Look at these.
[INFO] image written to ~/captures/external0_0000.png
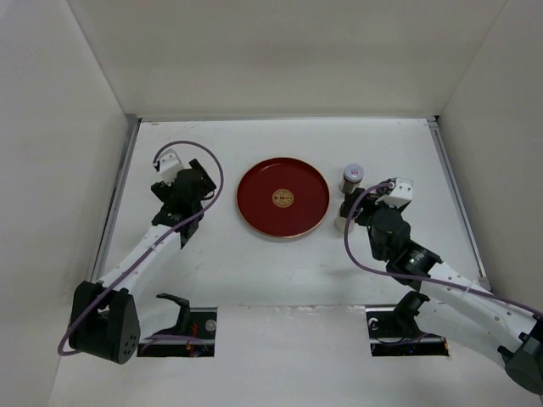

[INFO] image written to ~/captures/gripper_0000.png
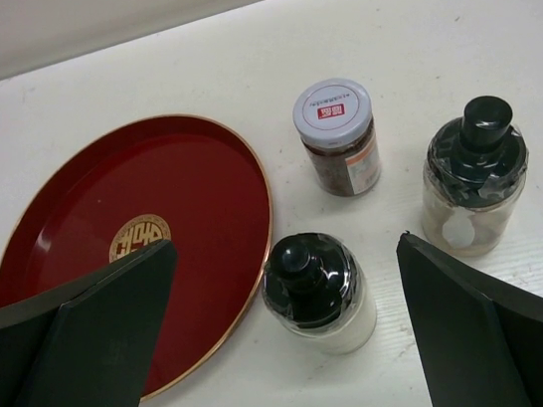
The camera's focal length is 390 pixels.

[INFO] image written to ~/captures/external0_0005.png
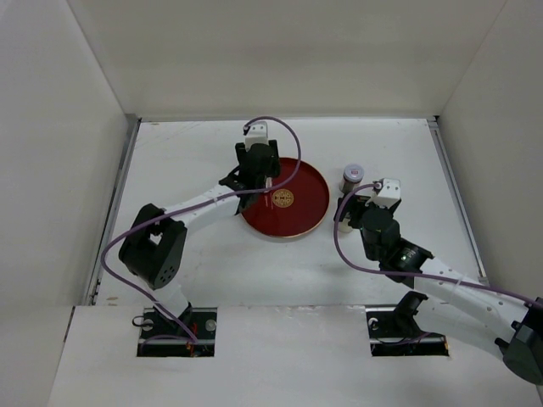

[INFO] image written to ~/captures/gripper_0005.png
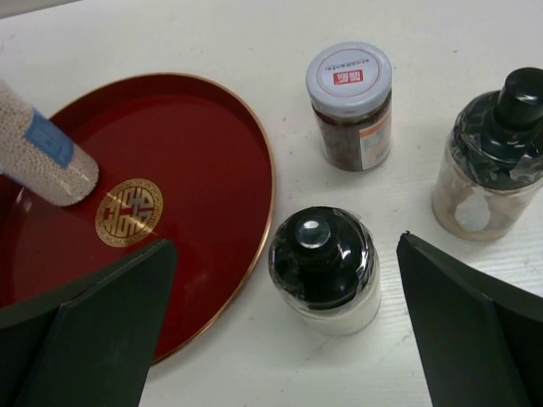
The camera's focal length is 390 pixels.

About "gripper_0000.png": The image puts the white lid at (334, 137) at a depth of twenty-nine centimetres.
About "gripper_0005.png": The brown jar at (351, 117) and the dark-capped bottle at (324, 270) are thirteen centimetres apart.
